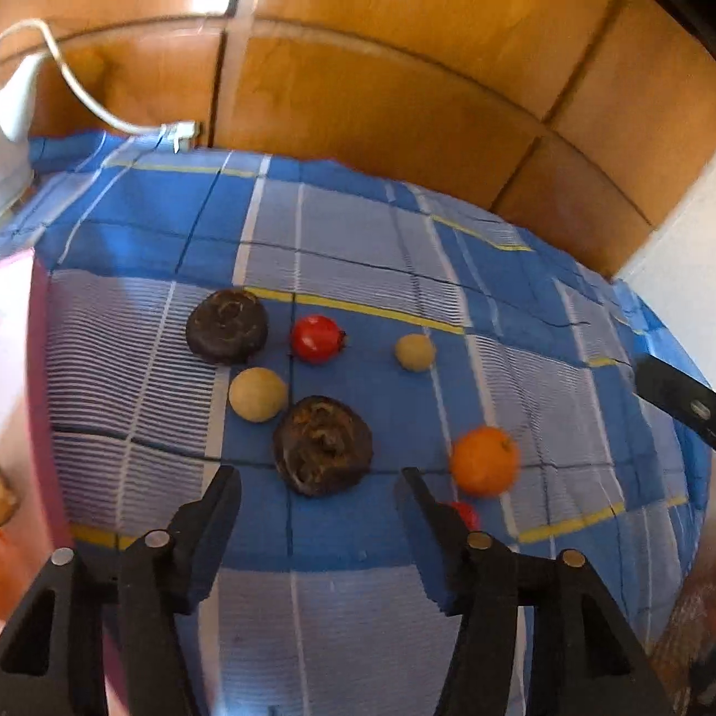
Ranking the red tomato near column 318, row 339 and the checked blue cloth by distance from the camera, which comes out farther?
(A) the red tomato (B) the checked blue cloth
Answer: (A)
What does the rough round fruit near column 320, row 441 measure across?
(A) 1.5 centimeters (B) 2.6 centimeters (C) 4.5 centimeters (D) 7.9 centimeters
Answer: (C)
How far should the jaws open to grab the red tomato near column 318, row 339?
(A) 2.8 centimeters (B) 1.6 centimeters
Answer: (A)
The tan round fruit near column 256, row 394: how wide?
(A) 2.6 centimeters (B) 4.4 centimeters
Answer: (A)
